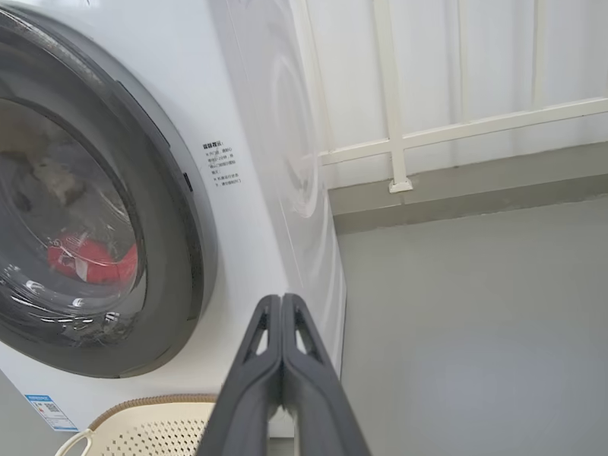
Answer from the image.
the white railing near (529, 112) vs point (78, 416) nearer: point (78, 416)
measured depth of point (87, 48) (inches): 12.9
point (543, 186) depth (inches): 42.7
depth to point (38, 226) (inches): 21.6
point (449, 29) distance from viewpoint (inches): 42.9
